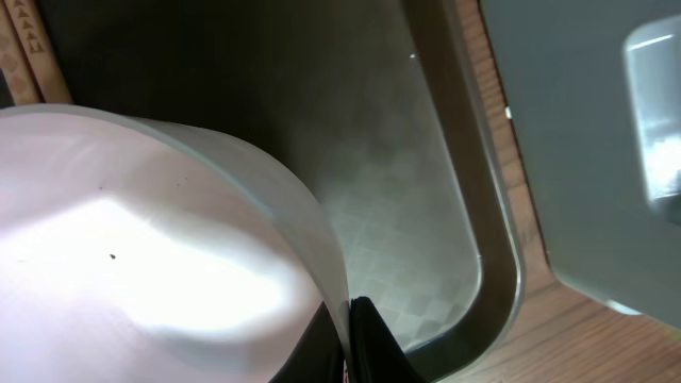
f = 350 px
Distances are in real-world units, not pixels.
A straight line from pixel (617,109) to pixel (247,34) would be 131 mm long.
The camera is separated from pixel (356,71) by 142 mm.
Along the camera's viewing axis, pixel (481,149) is 151 mm out.
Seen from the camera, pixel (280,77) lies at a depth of 137 mm.
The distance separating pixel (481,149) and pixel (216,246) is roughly 116 mm.
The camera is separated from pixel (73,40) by 122 mm.
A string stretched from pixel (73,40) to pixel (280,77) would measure 74 mm.
